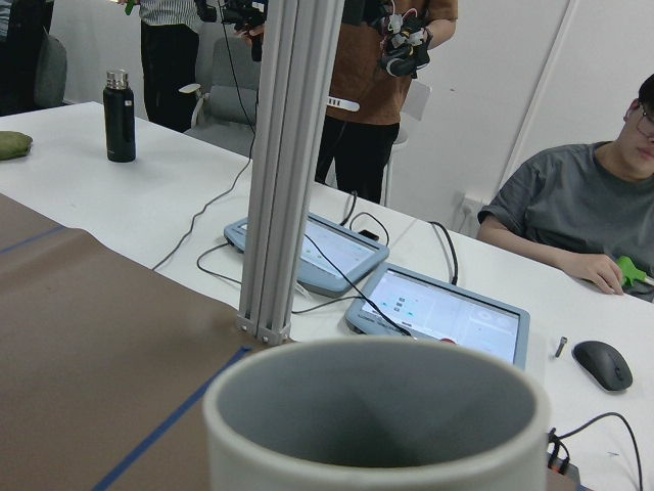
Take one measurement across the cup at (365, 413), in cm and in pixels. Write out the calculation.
Real span ≈ 8.6 cm
Opposite edges: (203, 413), (547, 413)
Span in the image = 547 - 203 = 344 px
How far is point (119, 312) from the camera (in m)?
0.613
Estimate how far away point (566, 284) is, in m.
1.059
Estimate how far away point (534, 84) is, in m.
2.065
